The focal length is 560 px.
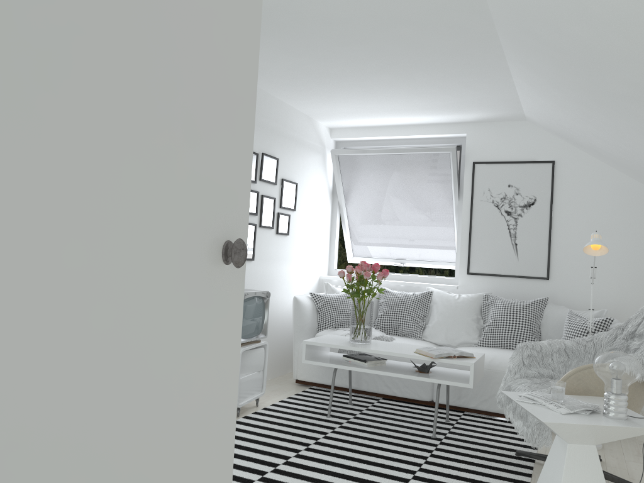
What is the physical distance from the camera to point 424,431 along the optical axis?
371 centimetres

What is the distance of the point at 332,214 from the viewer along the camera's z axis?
6054mm

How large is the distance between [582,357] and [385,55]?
2.27 metres

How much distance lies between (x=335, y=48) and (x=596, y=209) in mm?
2788

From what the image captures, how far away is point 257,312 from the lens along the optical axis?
4.00 metres

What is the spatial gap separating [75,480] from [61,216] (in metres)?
0.27

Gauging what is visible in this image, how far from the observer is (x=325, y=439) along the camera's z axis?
343cm

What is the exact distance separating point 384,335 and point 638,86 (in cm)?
280

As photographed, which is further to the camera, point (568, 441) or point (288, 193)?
point (288, 193)

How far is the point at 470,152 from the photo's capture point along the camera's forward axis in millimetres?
5340

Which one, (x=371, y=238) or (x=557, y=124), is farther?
(x=371, y=238)

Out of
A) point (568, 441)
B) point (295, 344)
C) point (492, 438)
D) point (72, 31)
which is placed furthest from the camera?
point (295, 344)

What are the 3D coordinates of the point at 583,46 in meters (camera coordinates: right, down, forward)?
(1.25, -0.93, 2.66)

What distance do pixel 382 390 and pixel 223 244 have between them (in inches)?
155

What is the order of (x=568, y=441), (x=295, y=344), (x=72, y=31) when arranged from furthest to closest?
(x=295, y=344) > (x=568, y=441) > (x=72, y=31)

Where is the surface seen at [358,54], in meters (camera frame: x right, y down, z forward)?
(0.24, -1.25, 3.72)

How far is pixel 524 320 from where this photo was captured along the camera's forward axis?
4.53 metres

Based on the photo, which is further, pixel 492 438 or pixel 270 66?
pixel 270 66

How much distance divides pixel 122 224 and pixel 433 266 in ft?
18.2

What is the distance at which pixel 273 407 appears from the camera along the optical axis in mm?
4086

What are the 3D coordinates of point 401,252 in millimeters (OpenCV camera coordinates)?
(865, 120, 6066)

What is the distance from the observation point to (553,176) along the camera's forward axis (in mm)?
5005

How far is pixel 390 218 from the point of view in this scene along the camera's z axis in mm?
5923
